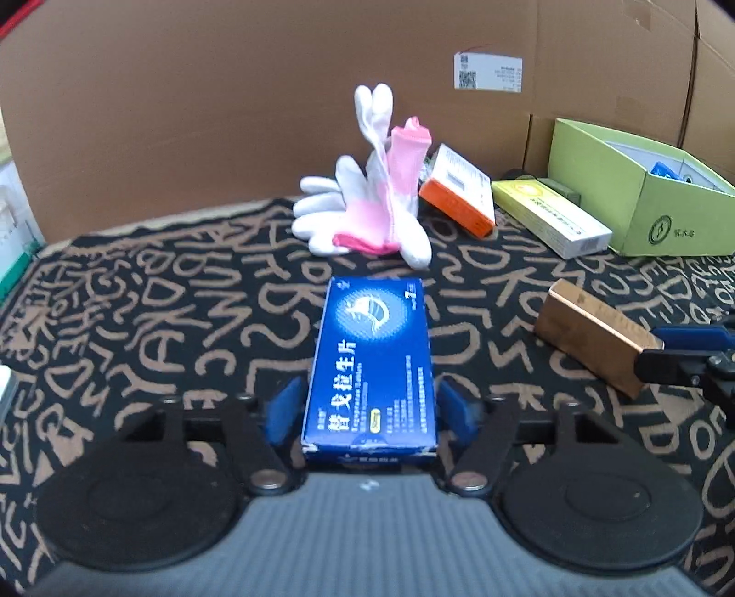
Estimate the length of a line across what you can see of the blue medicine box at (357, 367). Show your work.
Physical span ≈ 5.2 cm
Edge pixels: (312, 367), (432, 367)
Span in the image = 432 - 312 = 120 px
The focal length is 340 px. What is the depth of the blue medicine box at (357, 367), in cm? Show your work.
Distance from the camera = focal length · physical span / span in the image = 340 · 5.2 / 120 = 14.7 cm
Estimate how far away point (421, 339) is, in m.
0.15
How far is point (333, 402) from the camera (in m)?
0.13
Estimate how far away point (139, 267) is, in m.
0.25
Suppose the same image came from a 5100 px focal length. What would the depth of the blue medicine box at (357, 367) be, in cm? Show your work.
Distance from the camera = focal length · physical span / span in the image = 5100 · 5.2 / 120 = 221.0 cm
